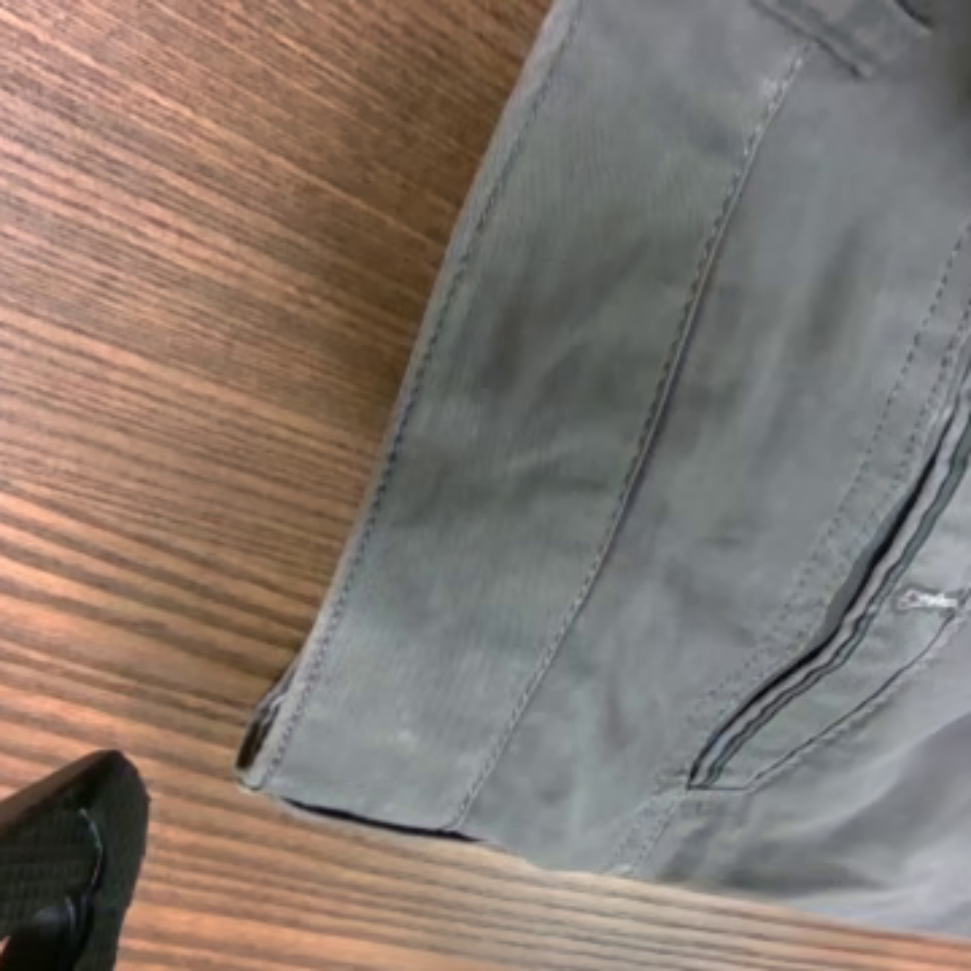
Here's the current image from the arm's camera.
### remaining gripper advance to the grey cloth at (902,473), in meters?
I'd say 0.097 m.

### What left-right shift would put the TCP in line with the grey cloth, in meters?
0.071 m right, more or less.

